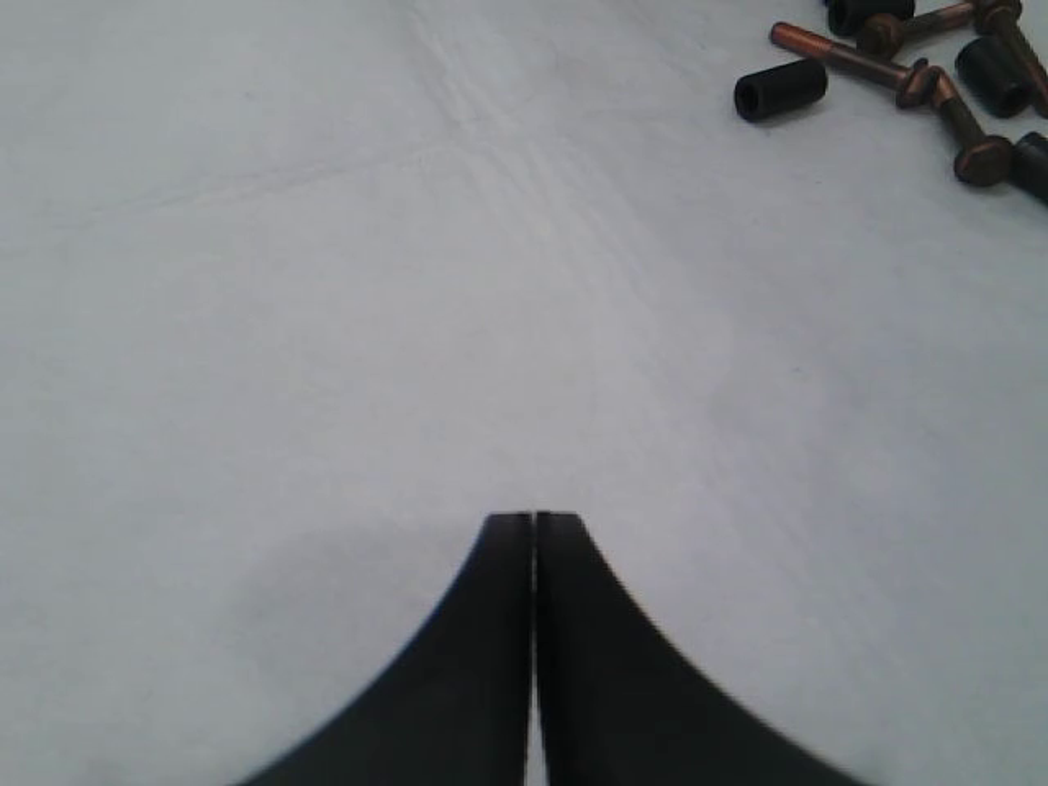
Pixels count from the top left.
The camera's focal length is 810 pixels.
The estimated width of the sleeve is 19 millimeters.
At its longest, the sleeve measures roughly 39 millimeters.
